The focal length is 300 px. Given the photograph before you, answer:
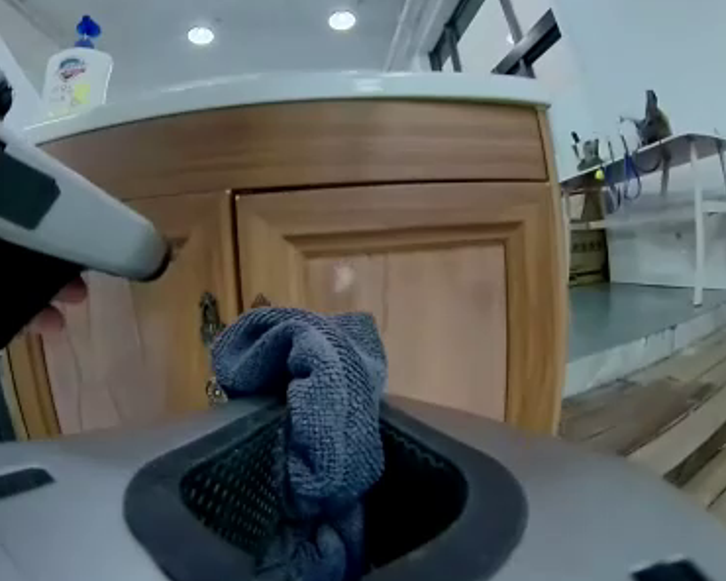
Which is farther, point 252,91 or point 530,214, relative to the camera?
point 530,214

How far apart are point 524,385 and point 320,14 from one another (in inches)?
253.62

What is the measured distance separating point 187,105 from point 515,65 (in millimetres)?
4236

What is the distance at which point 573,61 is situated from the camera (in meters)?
1.841

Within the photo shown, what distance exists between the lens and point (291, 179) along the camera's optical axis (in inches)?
8.24

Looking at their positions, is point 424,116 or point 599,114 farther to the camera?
point 599,114

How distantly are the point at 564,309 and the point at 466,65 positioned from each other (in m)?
5.411

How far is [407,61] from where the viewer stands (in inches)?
204.11

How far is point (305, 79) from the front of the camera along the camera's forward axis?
0.198 m

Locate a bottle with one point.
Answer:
[79, 61]

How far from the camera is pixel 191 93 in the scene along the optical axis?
187 millimetres

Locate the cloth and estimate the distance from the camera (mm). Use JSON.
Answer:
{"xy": [297, 358], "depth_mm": 86}

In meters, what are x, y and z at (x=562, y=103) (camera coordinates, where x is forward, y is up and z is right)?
(2.436, 1.892, 2.152)

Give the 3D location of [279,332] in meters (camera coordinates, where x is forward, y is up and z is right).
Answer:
(0.092, -0.014, -0.026)

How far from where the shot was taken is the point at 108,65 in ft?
0.781

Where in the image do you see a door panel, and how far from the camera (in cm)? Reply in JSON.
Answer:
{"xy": [393, 301], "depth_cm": 23.5}

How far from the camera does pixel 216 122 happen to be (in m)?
0.195

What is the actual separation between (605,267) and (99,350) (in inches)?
107.13

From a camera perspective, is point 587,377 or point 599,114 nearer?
point 587,377

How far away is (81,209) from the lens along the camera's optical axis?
0.240 ft
